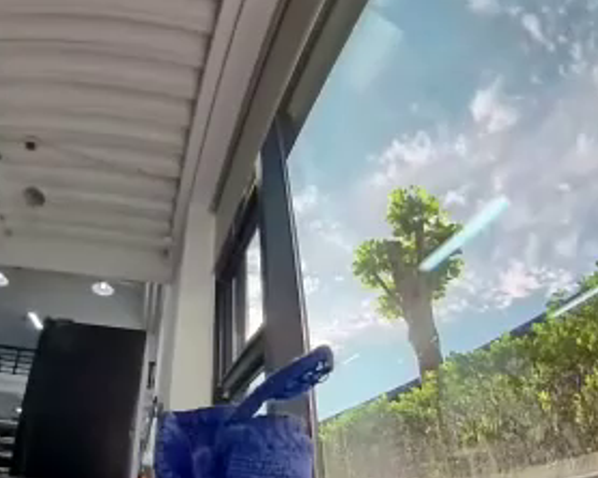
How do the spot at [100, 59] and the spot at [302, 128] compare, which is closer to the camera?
The spot at [302, 128].
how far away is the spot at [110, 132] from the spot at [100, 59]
0.60 meters.
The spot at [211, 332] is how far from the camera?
1.99 meters.
